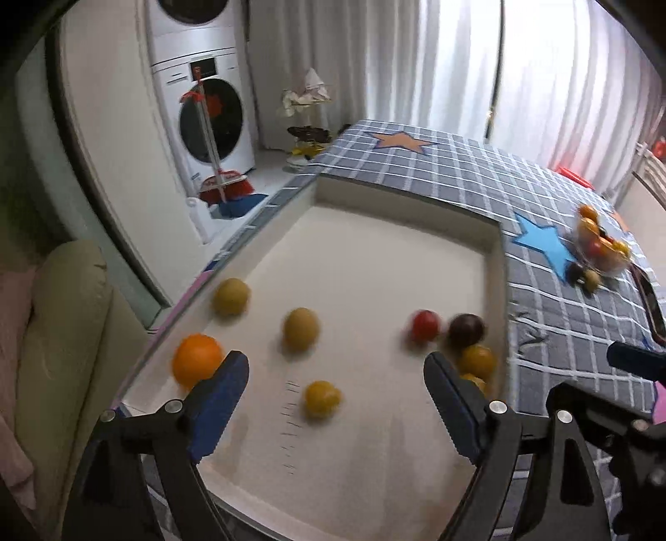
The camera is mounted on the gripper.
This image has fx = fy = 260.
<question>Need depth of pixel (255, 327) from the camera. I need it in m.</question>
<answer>0.182 m</answer>
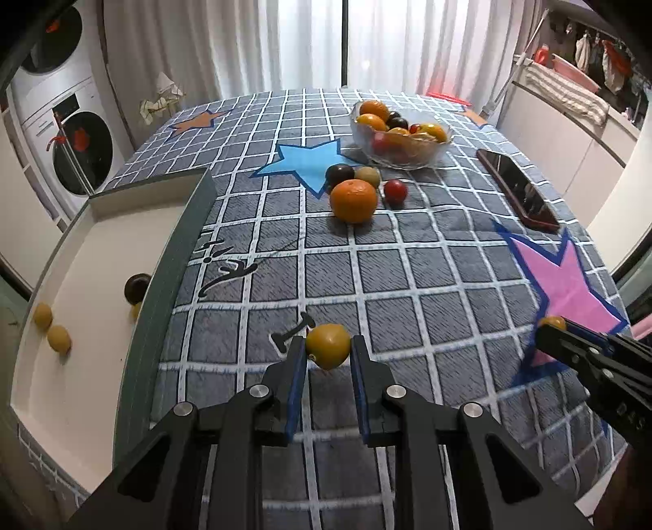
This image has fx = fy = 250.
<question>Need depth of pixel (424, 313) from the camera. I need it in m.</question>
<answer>0.162 m</answer>
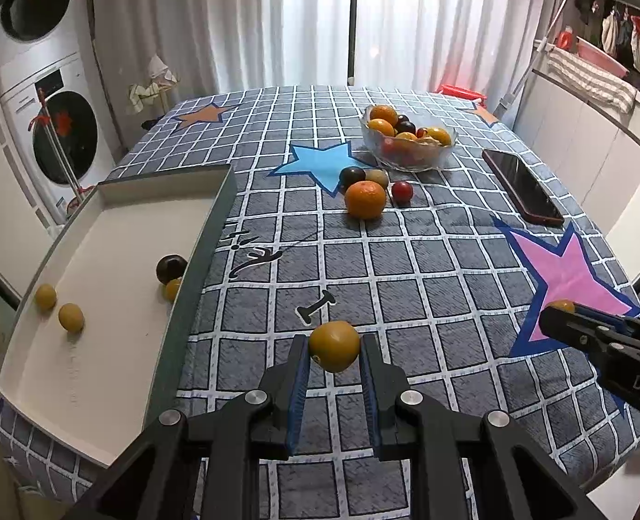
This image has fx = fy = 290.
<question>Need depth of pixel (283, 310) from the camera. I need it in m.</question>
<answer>0.207 m</answer>
